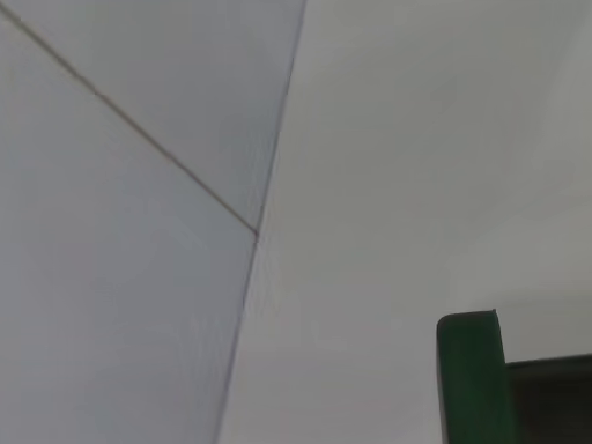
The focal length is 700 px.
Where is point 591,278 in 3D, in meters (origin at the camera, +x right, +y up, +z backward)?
(0.178, -0.034, -0.424)

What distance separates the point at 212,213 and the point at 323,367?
5.40 inches

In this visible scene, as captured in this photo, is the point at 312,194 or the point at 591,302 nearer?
the point at 591,302

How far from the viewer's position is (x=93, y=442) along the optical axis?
0.396 metres

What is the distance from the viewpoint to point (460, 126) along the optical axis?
0.531 metres

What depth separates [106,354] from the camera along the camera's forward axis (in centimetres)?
41.5

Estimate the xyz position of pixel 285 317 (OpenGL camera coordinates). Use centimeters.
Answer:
(-0.8, -7.3, -53.9)

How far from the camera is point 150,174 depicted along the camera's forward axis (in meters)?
0.466

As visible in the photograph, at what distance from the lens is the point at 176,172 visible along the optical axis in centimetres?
48.7

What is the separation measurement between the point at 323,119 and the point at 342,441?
0.275 m

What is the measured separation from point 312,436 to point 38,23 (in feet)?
1.025

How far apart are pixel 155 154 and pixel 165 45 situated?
8.6 cm

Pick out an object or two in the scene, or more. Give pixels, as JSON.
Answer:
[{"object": "case", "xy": [472, 408]}]

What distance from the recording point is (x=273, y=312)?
54.5cm

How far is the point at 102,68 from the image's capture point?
0.447 metres

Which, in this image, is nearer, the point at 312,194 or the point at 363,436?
the point at 363,436

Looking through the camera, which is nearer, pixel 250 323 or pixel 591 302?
pixel 591 302

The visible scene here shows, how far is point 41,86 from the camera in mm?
406
